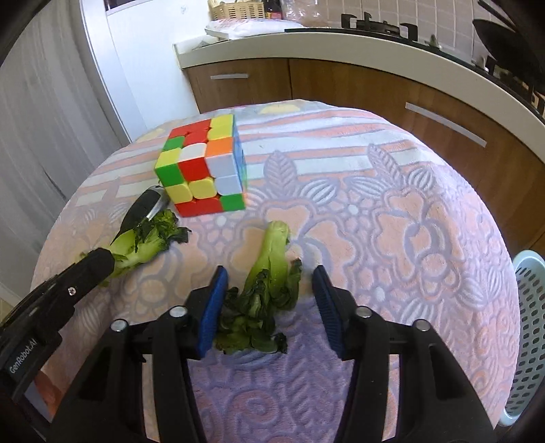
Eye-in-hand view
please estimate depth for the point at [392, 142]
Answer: Around 18.6 centimeters.
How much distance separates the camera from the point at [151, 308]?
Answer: About 11.9 centimeters.
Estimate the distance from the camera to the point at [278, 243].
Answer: Its depth is about 12.5 centimeters.
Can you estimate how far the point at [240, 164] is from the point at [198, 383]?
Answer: About 14.6 centimeters apart.
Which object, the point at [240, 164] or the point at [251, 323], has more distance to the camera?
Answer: The point at [240, 164] is the farther one.
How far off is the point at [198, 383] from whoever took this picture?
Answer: Roughly 9.0 centimeters from the viewpoint.
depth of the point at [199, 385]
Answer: The point at [199, 385] sits about 8.9 centimeters away.
